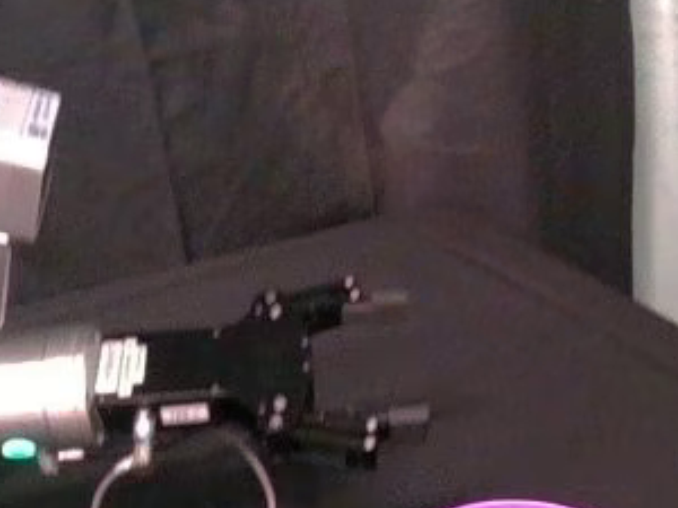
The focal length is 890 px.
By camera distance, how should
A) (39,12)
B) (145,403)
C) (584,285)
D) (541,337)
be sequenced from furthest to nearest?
1. (39,12)
2. (584,285)
3. (541,337)
4. (145,403)

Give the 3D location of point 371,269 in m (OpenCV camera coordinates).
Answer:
(0.030, 0.015, 0.790)

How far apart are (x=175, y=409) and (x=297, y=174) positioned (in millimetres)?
495

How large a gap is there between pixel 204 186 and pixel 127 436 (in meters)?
0.453

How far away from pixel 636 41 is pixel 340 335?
22.42 inches

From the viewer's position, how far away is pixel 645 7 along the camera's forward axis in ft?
3.261

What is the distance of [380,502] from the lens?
0.489m

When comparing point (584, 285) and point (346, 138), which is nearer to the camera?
point (584, 285)

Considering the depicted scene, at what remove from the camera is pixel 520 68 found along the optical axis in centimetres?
91.3

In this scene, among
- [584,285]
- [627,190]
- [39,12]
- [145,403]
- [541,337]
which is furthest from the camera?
[627,190]

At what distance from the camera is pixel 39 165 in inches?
12.67

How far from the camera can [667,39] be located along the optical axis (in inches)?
38.29

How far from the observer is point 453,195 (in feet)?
3.084

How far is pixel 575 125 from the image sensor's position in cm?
95.4

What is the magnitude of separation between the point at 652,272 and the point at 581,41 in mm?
326

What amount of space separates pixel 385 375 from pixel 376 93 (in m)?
0.356

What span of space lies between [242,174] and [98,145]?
0.429ft

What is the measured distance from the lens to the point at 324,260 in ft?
2.708

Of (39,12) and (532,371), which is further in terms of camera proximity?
(39,12)

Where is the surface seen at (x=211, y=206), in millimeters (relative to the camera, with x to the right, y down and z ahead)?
(-116, -43, 859)

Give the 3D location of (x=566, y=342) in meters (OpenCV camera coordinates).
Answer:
(0.164, 0.063, 0.627)

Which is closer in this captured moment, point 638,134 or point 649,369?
point 649,369

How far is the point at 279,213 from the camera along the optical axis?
2.919 feet
